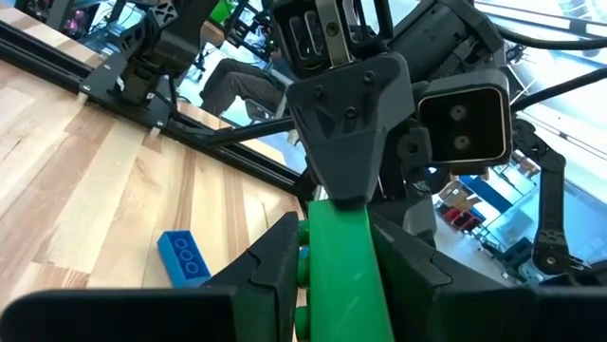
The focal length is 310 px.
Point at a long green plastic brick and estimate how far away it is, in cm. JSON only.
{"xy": [351, 317], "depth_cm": 7.3}
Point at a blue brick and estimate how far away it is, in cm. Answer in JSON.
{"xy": [188, 272], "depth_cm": 30.9}
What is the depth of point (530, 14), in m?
2.858
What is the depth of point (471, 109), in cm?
17.4
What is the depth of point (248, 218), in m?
0.489
